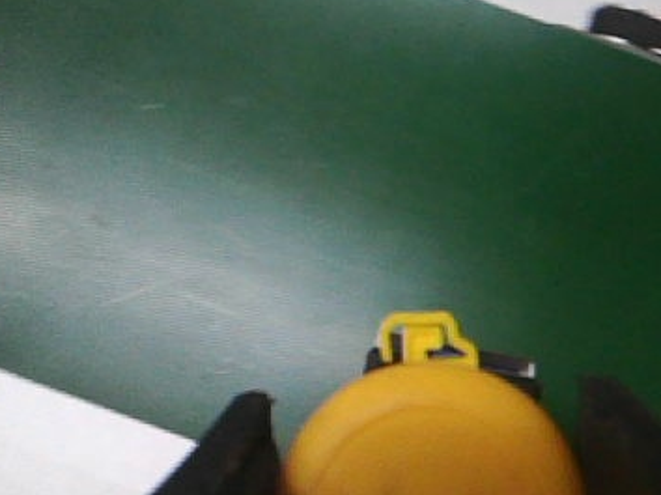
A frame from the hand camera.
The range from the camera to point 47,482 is 13 in.
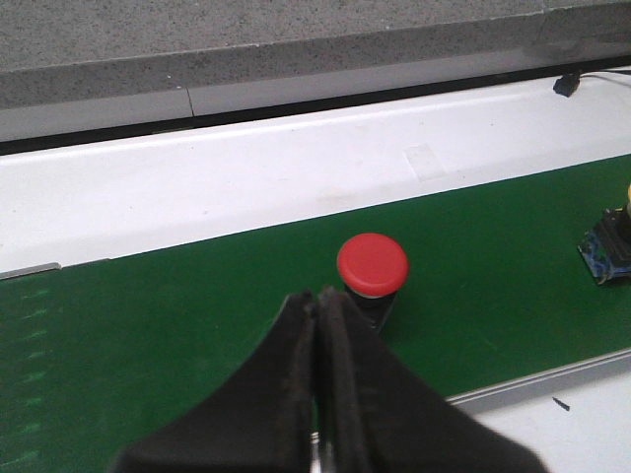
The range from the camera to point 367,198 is 18 in.
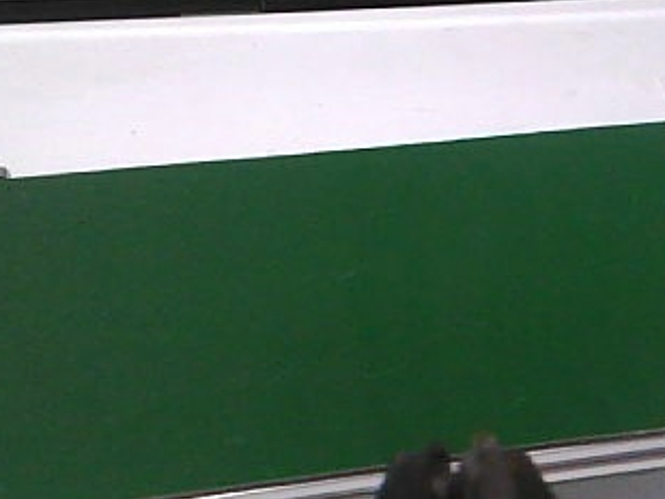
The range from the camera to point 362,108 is 22 in.
